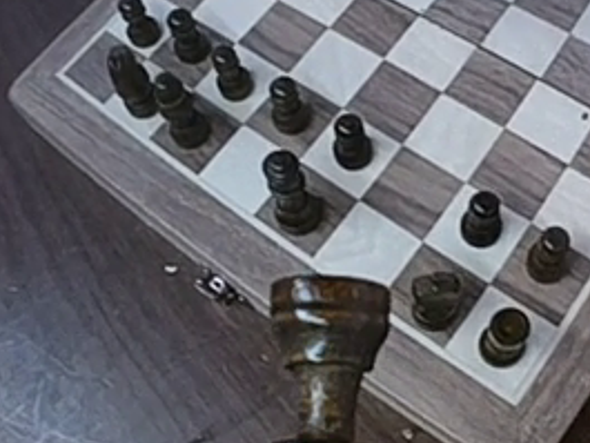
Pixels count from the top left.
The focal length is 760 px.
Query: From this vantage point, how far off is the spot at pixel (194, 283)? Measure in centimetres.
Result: Approximately 32.1 cm.
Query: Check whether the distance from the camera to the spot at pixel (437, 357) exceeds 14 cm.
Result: Yep.
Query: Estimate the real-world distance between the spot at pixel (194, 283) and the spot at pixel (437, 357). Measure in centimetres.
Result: Approximately 10.9 cm.
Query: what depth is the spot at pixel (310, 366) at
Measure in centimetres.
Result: Approximately 10.1 cm.
